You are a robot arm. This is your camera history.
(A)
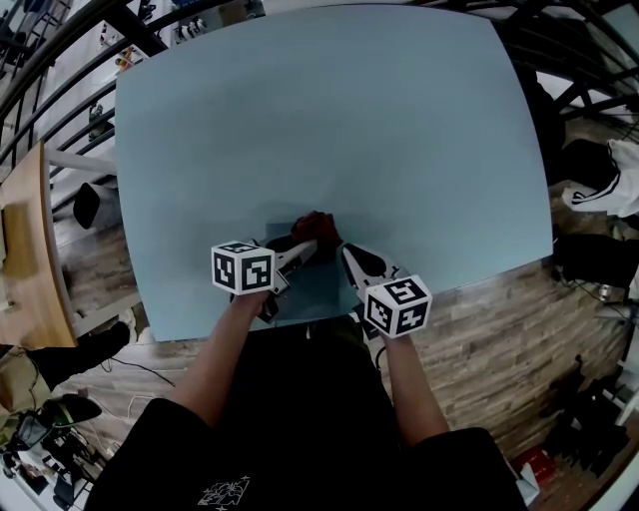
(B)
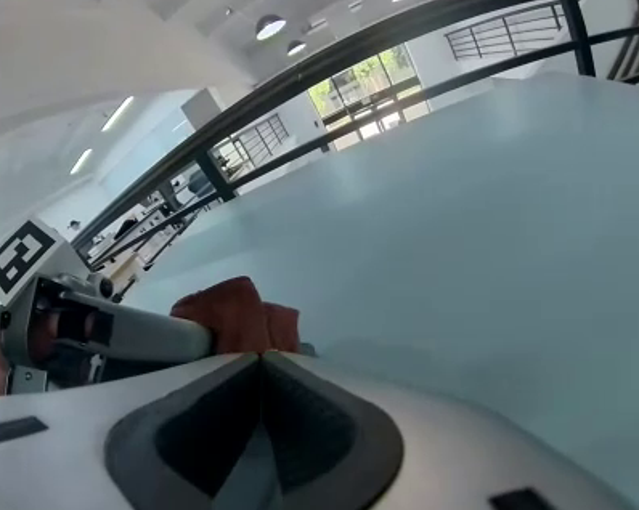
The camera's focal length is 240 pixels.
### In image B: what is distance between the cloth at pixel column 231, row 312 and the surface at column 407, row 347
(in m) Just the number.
0.12

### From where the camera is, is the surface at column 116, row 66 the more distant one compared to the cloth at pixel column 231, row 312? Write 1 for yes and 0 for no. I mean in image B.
1

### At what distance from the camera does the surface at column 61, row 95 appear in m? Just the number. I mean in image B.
1.12

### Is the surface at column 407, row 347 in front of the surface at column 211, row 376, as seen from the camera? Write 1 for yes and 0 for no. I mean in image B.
0

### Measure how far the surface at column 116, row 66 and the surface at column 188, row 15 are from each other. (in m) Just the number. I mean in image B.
2.34

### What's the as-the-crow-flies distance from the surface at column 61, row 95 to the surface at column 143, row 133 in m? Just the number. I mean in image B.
3.82

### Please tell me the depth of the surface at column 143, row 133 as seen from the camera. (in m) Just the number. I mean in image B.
4.24

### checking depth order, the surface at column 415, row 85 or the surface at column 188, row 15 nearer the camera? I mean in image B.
surface at column 188, row 15

